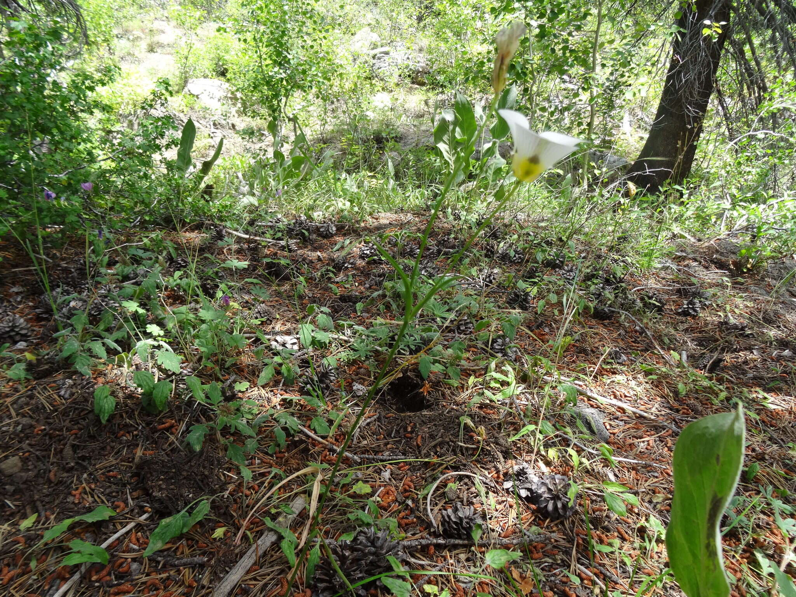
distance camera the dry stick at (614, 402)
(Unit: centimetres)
68.2 centimetres or so.
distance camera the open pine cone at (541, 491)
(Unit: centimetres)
51.2 centimetres or so.
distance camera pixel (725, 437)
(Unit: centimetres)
29.6 centimetres or so.
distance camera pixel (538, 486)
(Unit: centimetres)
51.6 centimetres or so.
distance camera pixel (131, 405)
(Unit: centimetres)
55.9 centimetres or so.
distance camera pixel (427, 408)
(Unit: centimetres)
63.3 centimetres or so.
